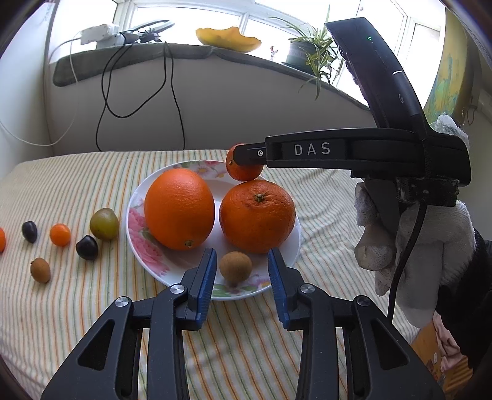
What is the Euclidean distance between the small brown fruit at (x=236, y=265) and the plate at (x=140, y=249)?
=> 0.079 m
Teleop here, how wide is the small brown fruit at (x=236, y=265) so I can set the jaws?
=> 0.023 m
